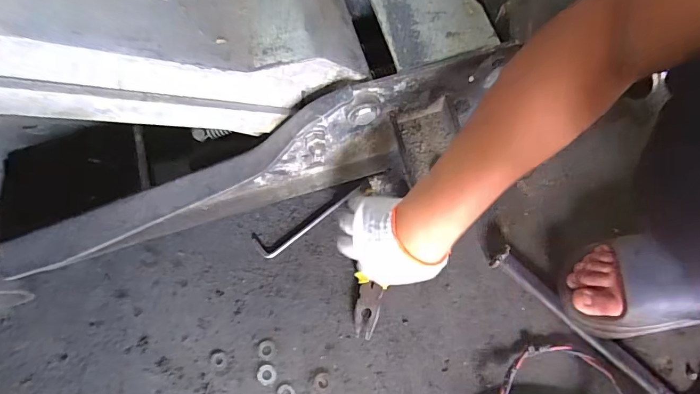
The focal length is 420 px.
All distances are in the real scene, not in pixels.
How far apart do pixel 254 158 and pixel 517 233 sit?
359mm

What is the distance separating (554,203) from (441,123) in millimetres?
205

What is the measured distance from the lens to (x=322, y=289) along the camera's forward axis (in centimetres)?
55.8

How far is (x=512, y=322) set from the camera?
0.53m

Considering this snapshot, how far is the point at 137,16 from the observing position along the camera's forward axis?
36.9cm

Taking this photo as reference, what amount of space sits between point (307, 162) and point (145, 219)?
0.20 metres

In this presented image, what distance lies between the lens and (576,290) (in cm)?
49.3

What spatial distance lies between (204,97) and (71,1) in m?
0.12

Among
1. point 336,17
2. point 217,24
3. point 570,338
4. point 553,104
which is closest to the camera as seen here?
point 553,104

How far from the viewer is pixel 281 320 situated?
544mm

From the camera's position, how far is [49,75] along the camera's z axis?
357 mm

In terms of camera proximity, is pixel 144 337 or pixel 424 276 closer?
pixel 424 276

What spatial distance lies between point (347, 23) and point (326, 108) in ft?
0.39

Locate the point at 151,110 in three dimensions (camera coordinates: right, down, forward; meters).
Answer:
(-0.186, -0.081, 0.408)

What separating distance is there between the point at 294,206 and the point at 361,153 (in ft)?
0.40

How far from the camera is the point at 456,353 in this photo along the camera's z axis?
521 mm

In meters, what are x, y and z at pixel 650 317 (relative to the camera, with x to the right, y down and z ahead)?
(0.354, 0.142, 0.479)

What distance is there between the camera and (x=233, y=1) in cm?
43.5

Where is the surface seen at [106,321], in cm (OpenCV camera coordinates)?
(-31.5, 16.2, 55.4)

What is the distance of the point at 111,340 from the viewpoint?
545 millimetres

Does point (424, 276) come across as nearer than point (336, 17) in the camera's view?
Yes

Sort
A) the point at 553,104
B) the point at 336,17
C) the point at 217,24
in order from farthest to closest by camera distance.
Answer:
the point at 336,17
the point at 217,24
the point at 553,104

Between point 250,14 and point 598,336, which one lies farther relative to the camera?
point 598,336
